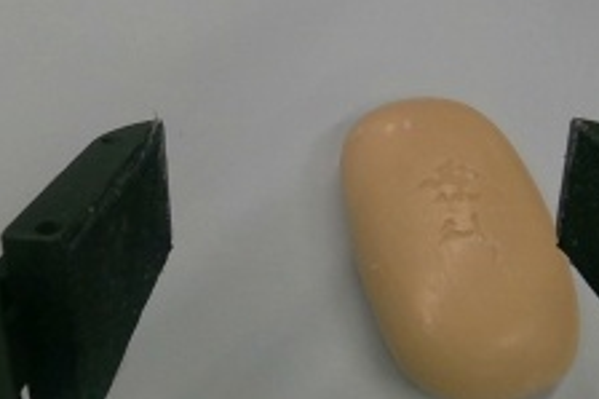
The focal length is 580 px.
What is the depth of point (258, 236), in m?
0.180
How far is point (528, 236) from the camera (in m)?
0.157
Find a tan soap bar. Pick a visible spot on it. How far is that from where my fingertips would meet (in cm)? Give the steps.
Where the fingertips would meet: pixel (354, 162), depth ~ 11.4 cm
Tan soap bar: pixel (461, 261), depth ~ 15.2 cm
Ahead = object depth - fingertip depth = 15.2 - 11.4 = 3.8 cm
Right of the fingertips ~ 3.1 cm
Down from the fingertips ~ 2.8 cm
Distance = sqrt(ahead**2 + right**2 + down**2) = sqrt(3.8**2 + 3.1**2 + 2.8**2) = 5.6 cm
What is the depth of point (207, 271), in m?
0.174
